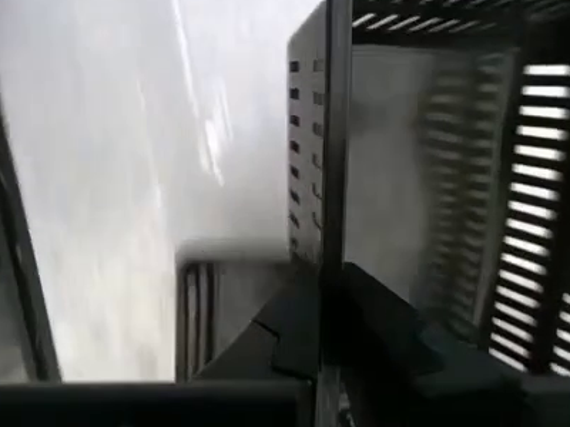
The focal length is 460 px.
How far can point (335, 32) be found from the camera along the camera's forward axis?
88 mm

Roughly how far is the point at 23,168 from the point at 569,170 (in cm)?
26.9

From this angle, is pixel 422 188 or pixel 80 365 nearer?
pixel 422 188

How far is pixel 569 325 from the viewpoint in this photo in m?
0.156

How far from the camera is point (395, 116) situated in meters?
0.166

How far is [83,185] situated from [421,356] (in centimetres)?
24.7

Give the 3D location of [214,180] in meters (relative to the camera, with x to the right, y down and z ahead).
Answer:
(-0.041, -0.020, 0.275)

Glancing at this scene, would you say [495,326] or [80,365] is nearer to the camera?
[495,326]

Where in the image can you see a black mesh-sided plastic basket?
[509,170]

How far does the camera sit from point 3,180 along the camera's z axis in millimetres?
264

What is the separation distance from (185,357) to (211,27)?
194 mm

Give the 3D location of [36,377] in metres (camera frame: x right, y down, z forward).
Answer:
(-0.149, 0.099, 0.280)

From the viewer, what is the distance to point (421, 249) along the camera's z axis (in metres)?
0.179

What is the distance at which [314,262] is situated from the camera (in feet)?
0.350

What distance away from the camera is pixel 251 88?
27.1 cm

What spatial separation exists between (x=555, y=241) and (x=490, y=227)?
0.078ft

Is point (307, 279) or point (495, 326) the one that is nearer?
point (307, 279)

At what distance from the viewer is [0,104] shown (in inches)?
10.22
